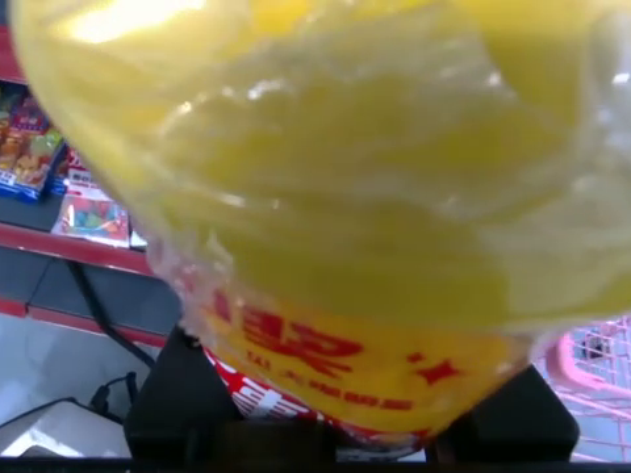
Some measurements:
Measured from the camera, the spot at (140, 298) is 1031 mm away.
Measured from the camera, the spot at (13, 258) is 1044 mm away.
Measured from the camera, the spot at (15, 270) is 1034 mm away.
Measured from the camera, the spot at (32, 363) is 1043 mm away.
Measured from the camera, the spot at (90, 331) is 1049 mm away.
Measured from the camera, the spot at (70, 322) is 1030 mm away.
